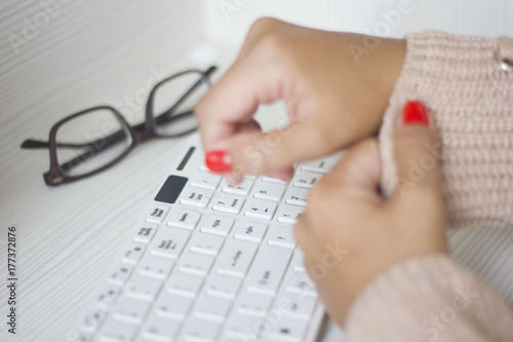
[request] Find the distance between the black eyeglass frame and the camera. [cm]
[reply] 58.7
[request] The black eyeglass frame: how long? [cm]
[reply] 13.3
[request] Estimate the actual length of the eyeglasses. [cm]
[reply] 13.4
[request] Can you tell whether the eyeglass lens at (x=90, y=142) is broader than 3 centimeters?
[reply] Yes.
